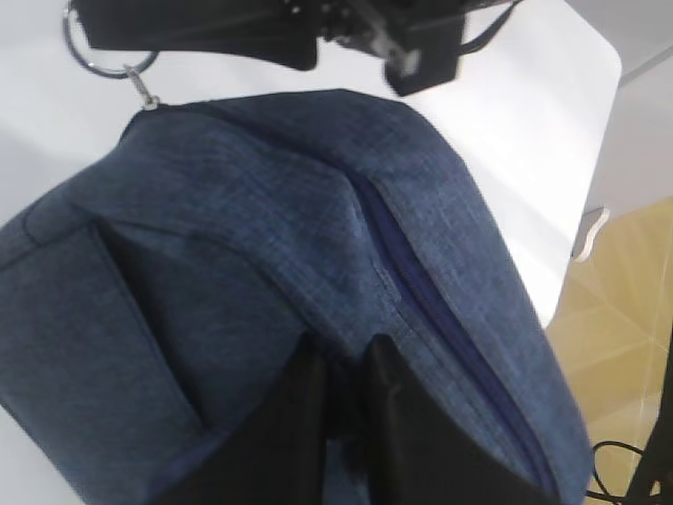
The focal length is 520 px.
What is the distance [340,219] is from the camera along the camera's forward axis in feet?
0.389

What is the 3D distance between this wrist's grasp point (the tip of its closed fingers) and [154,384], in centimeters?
4.8

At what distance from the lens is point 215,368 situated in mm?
121

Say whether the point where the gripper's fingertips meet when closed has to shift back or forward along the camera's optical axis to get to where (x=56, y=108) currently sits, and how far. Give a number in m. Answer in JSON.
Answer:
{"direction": "forward", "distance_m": 0.214}

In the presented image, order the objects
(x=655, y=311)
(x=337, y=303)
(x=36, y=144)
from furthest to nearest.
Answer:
(x=655, y=311) > (x=36, y=144) > (x=337, y=303)

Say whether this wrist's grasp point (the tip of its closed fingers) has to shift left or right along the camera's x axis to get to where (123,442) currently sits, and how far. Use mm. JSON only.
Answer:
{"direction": "left", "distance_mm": 57}

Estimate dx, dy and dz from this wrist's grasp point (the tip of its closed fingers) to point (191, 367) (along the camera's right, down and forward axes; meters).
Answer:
(-0.037, -0.004, 0.004)

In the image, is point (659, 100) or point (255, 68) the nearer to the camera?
point (255, 68)

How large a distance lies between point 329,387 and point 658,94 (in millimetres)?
1196

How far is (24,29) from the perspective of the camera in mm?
340

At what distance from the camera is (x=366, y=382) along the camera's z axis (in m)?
0.102

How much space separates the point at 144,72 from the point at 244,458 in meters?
0.353

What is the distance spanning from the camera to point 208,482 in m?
0.065

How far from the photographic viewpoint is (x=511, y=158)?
51.6 cm

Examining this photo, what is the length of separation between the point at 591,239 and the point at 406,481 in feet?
5.490

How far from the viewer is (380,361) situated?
10.4 centimetres

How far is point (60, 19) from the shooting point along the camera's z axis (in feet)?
1.159

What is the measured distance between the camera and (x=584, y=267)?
1614 millimetres

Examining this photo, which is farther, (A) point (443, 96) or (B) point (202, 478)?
(A) point (443, 96)

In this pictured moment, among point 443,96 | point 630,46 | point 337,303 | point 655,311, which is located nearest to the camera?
point 337,303

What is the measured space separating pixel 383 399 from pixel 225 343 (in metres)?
0.044

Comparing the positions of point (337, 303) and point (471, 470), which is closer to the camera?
point (471, 470)

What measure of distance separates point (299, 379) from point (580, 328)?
163.2 cm

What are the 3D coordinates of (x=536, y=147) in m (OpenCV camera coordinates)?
(0.208, -0.091, 0.539)

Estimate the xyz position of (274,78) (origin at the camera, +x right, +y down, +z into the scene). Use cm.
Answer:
(-4.9, -12.6, 41.7)

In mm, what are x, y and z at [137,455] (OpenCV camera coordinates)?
(-50, 55, 131)
